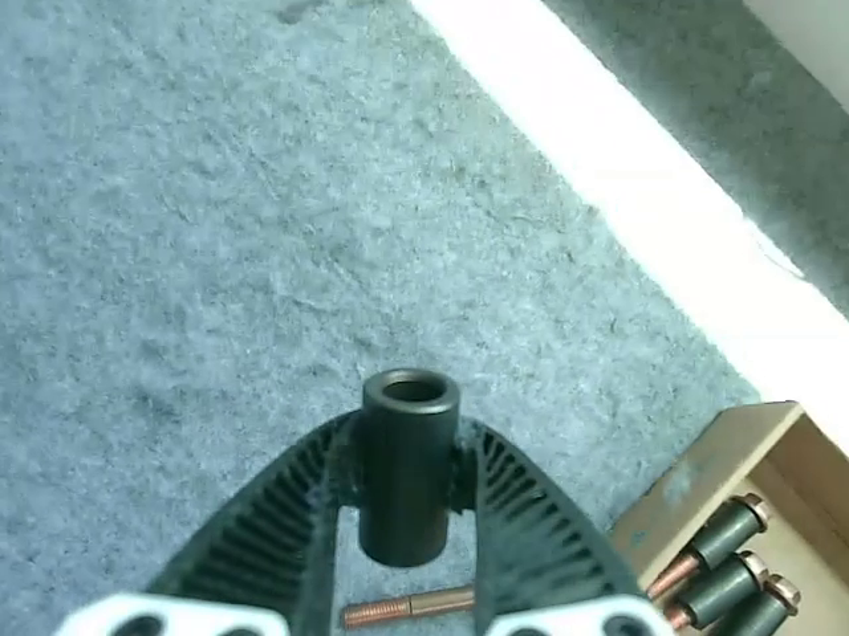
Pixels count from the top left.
[request] Please tell me how long the dark sleeve is. Answer in cm. Round it.
[reply] 4 centimetres
[request] I'd like to know the width of the dark sleeve. Answer in cm. Round it.
[reply] 2 centimetres
[request] Please determine how far apart the dark sleeve seen at (410, 489) and the copper bolt seen at (405, 610) are. Answer in cm. Round it.
[reply] 18 centimetres
